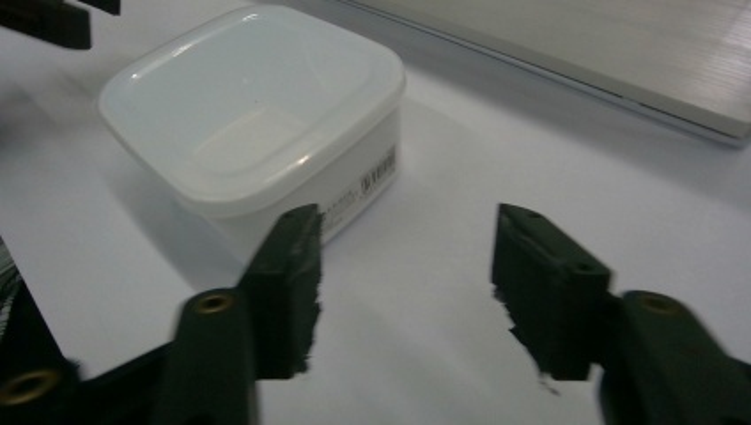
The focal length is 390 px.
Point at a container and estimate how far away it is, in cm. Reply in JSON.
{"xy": [252, 110], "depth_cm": 16.7}
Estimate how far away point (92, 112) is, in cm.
28.1
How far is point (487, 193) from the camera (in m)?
0.205
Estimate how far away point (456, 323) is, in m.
0.166
